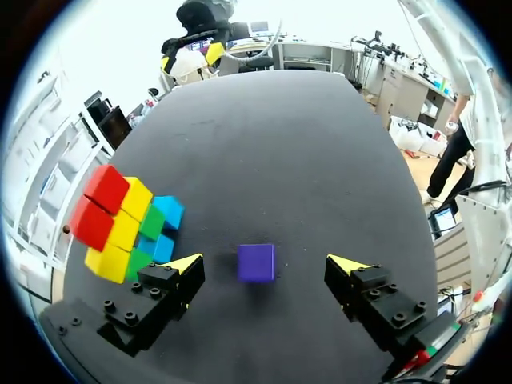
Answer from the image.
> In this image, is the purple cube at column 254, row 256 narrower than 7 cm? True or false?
true
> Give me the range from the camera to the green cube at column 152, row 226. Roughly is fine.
14 cm
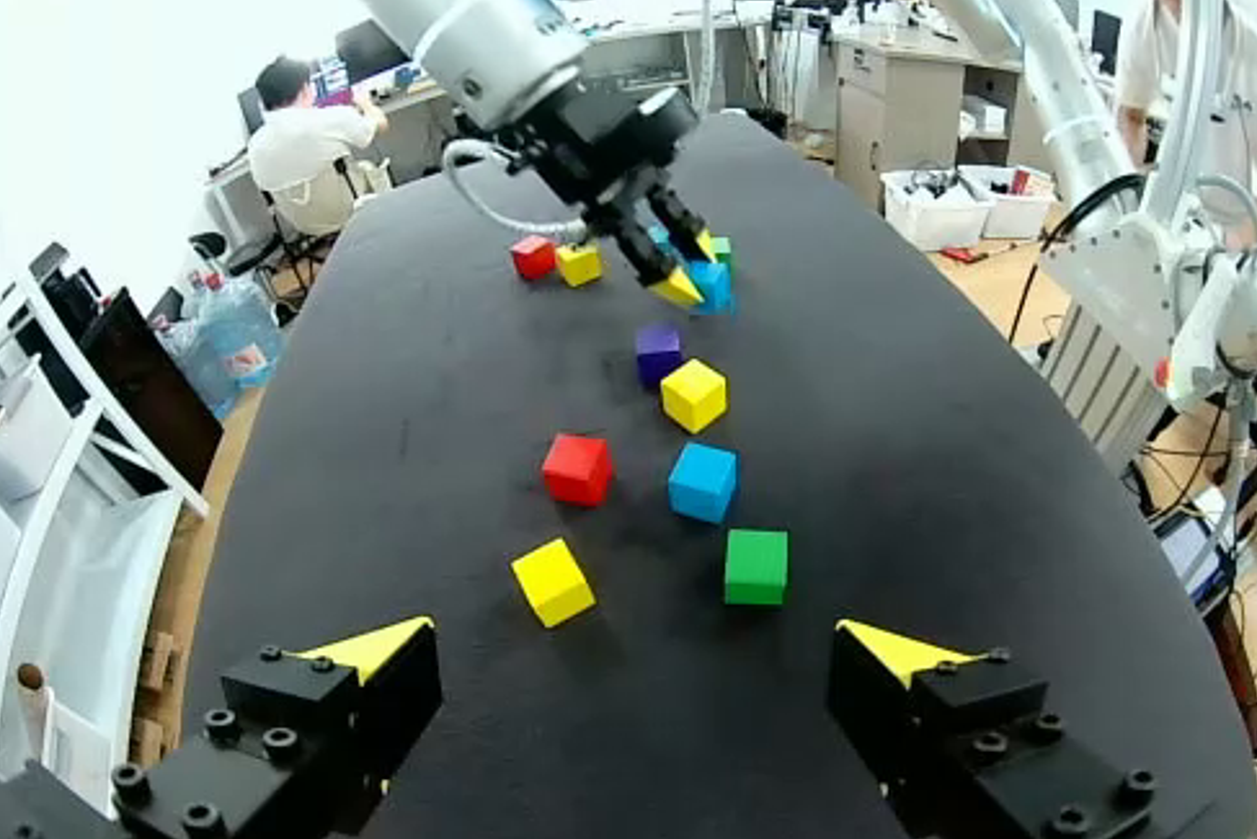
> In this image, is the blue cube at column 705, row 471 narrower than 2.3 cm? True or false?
false
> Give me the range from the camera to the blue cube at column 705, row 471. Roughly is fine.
30 cm
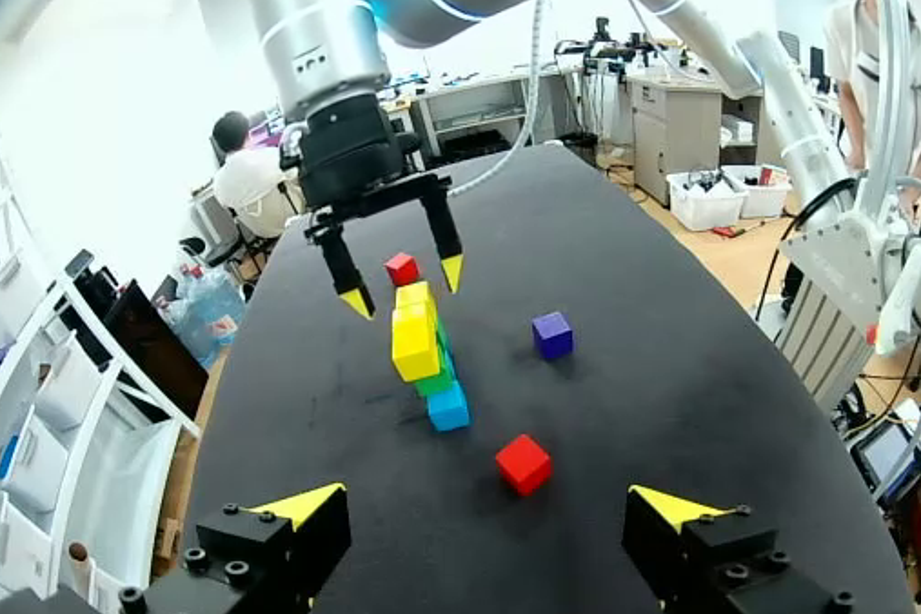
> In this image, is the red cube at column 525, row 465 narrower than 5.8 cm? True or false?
true
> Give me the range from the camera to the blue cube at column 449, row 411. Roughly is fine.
32 cm
